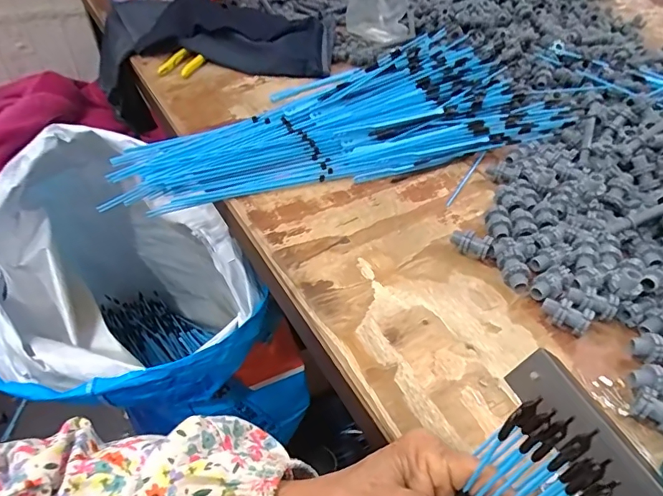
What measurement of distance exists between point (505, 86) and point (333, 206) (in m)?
0.324

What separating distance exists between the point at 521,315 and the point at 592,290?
0.206ft

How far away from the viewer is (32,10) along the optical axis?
121.0 centimetres

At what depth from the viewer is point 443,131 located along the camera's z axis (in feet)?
1.883

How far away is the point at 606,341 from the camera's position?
0.382m

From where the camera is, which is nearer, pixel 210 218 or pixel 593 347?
pixel 593 347

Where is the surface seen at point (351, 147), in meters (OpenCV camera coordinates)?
(0.025, -0.122, 0.569)

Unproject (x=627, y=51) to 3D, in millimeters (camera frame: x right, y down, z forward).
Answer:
(441, -291, 702)

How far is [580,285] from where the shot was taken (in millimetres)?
405

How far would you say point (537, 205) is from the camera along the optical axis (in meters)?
0.492

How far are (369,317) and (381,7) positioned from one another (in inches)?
24.24

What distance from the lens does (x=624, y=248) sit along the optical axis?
0.452 m

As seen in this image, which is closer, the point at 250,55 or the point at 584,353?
the point at 584,353

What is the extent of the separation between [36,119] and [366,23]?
2.355 ft

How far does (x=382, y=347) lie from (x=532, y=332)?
12.8cm

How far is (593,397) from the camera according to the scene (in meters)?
0.341

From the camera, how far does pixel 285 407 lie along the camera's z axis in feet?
2.384

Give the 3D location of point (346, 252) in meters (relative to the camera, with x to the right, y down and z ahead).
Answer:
(0.015, 0.005, 0.454)

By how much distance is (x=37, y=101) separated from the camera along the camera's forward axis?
3.337 ft

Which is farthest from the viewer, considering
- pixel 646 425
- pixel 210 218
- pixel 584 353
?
pixel 210 218

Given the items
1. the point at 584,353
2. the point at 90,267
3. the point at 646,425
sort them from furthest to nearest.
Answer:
the point at 90,267
the point at 584,353
the point at 646,425

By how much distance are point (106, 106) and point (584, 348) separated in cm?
115.8
